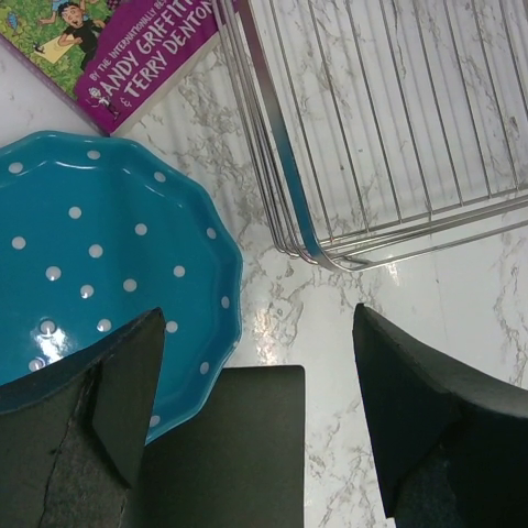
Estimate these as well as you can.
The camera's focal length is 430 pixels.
Q1. To group a napkin with the colourful book at (112, 55), which side of the photo, left or right, should it be placed on?
A1. left

Q2. Of the right or left border of the picture, which does the blue plate at (48, 239) sit away from?
A2. right

